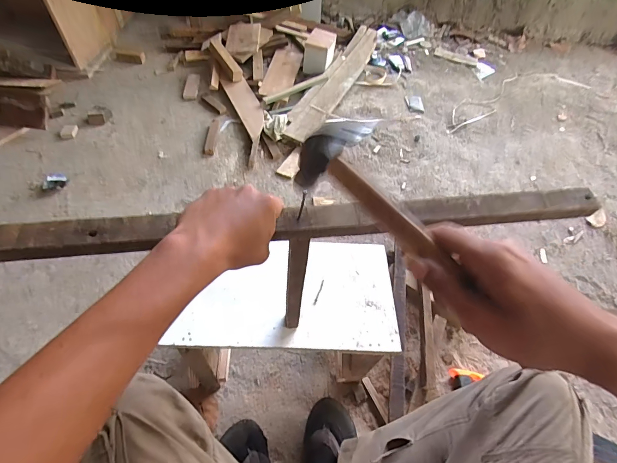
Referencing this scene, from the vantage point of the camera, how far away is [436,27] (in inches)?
73.97

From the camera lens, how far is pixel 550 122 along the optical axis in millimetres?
1463

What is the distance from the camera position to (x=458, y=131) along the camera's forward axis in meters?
1.41

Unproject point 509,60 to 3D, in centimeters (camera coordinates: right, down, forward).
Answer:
(102.2, -86.7, 174.6)

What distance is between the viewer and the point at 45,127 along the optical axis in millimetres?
1192

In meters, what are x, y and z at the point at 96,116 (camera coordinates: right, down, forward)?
(-0.767, -0.416, 1.243)

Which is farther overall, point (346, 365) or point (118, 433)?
point (346, 365)

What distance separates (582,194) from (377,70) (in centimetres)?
140.6

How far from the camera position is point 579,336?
0.21 meters

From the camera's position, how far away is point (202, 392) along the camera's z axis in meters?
0.77

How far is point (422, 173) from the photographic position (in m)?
1.24

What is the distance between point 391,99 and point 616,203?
91.8 centimetres

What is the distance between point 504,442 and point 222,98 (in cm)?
135.1

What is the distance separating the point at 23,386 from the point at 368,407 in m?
0.72

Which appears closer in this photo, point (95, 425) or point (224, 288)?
point (95, 425)

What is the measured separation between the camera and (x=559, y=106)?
152.4 cm

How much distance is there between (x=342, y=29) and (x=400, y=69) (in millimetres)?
460

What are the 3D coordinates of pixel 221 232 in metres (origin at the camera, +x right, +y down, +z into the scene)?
(-0.077, 0.001, 0.303)

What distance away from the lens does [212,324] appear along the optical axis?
0.60m

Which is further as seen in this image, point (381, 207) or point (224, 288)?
point (224, 288)

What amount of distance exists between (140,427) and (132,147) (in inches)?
41.87

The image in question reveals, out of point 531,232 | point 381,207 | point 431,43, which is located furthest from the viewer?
point 431,43

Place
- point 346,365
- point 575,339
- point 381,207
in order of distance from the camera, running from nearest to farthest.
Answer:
point 575,339 < point 381,207 < point 346,365
